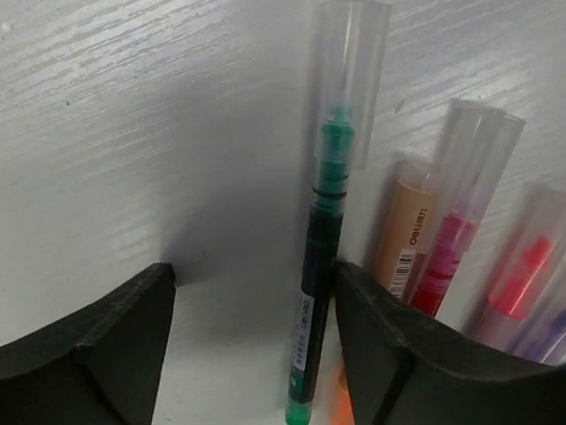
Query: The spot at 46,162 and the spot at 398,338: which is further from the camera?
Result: spot at 46,162
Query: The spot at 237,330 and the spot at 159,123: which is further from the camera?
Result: spot at 237,330
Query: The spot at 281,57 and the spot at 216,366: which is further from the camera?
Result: spot at 216,366
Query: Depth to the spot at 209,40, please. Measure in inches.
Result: 4.7
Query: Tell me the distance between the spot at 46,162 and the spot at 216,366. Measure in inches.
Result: 3.5
